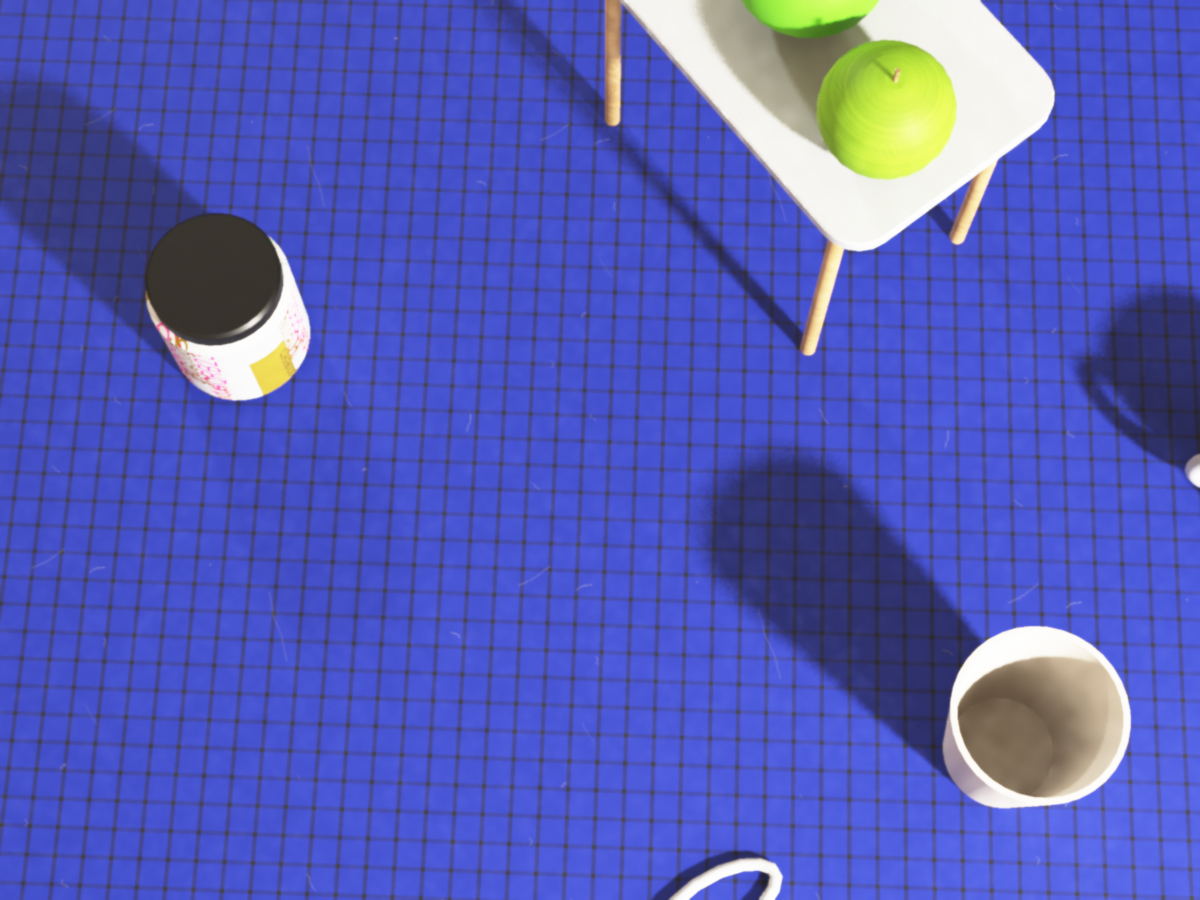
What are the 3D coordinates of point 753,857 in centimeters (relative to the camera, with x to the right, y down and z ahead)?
(8.5, 22.6, 117.3)

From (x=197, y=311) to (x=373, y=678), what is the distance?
0.23 m

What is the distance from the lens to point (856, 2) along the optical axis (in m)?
1.05

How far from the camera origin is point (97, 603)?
1.22 meters

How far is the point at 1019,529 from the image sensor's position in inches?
48.38

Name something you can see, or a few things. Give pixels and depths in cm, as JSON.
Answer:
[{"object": "cup", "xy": [1035, 720], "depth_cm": 119.2}]

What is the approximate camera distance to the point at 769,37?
1097 mm

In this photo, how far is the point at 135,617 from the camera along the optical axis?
1214mm

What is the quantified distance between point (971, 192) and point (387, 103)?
36.5cm

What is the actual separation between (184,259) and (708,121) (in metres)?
0.34

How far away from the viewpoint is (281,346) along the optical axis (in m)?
1.21

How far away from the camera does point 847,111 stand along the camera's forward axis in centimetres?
102.4

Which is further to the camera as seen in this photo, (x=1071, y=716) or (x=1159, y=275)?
(x=1159, y=275)

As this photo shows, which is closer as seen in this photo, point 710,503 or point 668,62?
point 710,503

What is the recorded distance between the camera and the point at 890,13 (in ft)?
3.61

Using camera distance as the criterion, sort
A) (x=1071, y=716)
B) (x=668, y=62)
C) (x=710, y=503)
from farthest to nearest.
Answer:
1. (x=668, y=62)
2. (x=710, y=503)
3. (x=1071, y=716)

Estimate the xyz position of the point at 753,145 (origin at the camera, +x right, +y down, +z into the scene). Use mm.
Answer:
(78, -155, 1079)

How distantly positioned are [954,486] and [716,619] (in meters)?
0.16
